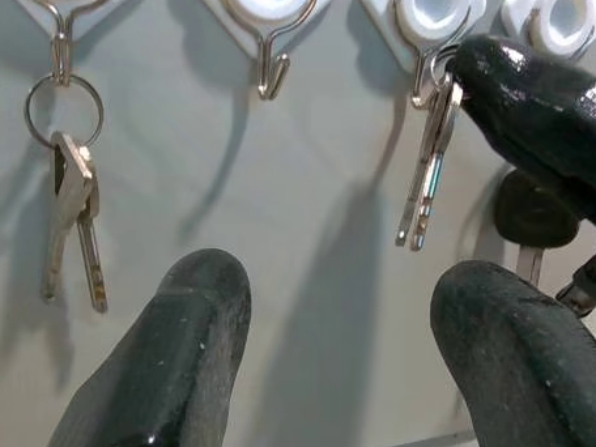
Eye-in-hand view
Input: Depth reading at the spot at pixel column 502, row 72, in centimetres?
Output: 15.8
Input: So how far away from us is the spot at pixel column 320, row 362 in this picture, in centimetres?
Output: 22.7
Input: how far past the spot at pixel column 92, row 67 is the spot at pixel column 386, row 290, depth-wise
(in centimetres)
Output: 6.4
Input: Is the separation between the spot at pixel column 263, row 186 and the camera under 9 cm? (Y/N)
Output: N
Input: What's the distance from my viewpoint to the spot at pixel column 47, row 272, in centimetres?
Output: 17.5
